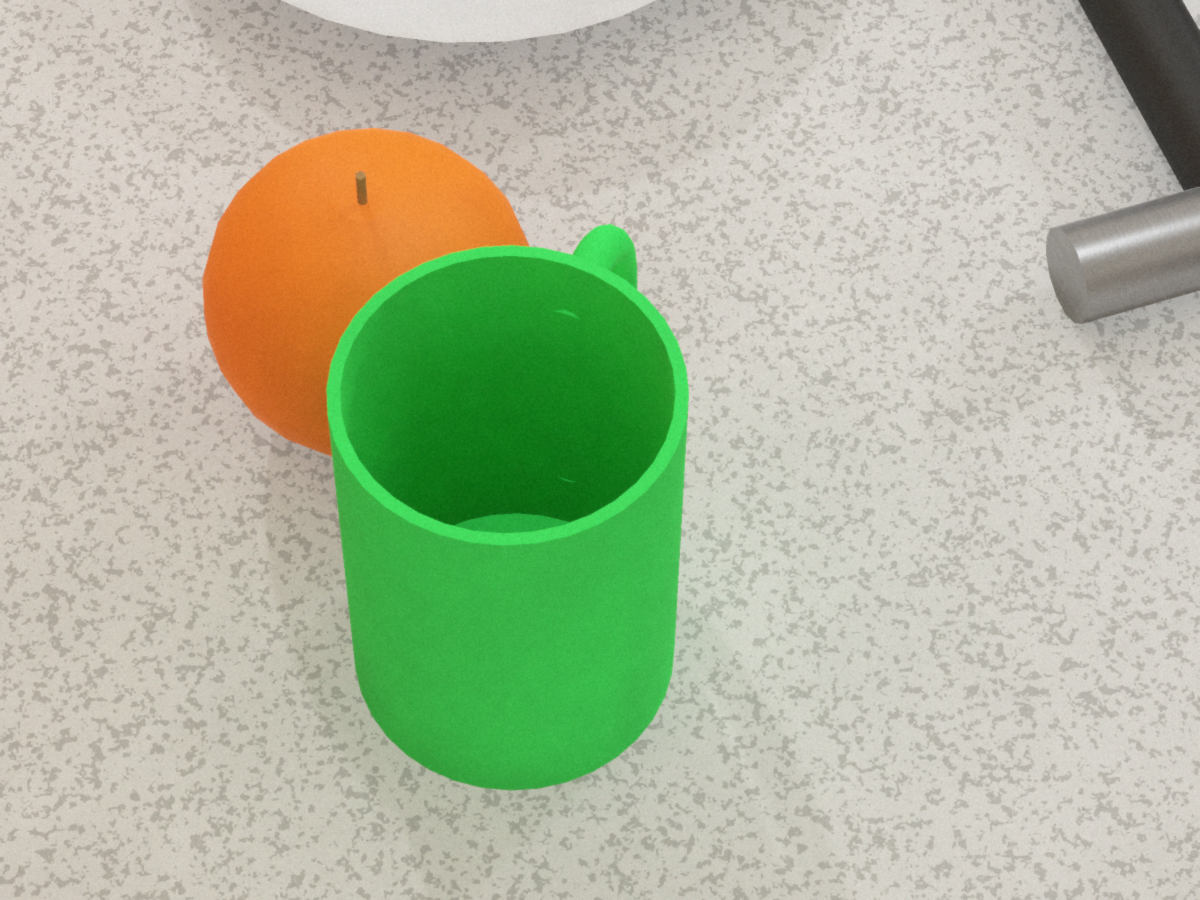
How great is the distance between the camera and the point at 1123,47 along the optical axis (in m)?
0.898

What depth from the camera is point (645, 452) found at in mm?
774

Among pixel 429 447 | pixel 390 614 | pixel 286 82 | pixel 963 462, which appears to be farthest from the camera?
pixel 286 82

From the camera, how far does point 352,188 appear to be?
794 mm

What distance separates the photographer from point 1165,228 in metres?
0.854

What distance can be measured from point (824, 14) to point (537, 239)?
0.374ft

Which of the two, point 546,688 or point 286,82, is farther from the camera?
point 286,82

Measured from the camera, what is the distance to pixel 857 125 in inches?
35.68

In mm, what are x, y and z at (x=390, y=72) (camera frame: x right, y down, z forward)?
(-59, -106, 915)

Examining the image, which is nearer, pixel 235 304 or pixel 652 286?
pixel 235 304

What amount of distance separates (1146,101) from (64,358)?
30.1 cm

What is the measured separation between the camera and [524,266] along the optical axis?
74.2 cm

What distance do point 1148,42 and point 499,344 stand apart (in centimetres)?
23.1

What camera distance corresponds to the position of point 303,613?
81.9 cm

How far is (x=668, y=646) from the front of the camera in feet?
2.582

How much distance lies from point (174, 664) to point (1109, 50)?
312 mm

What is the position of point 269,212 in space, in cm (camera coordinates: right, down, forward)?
(-8.1, -5.8, 79.7)
